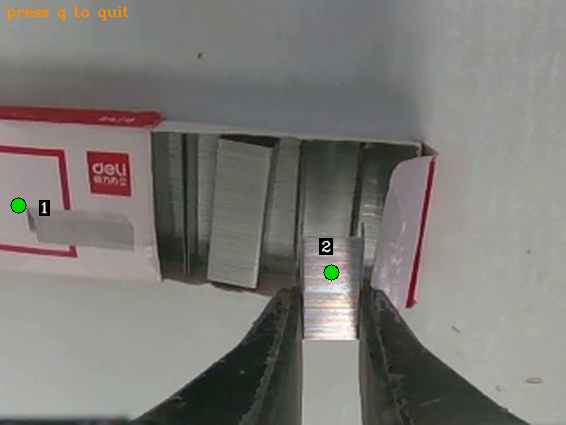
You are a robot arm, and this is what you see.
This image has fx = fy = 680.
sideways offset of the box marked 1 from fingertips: left by 7.2cm
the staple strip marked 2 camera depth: 14.3cm
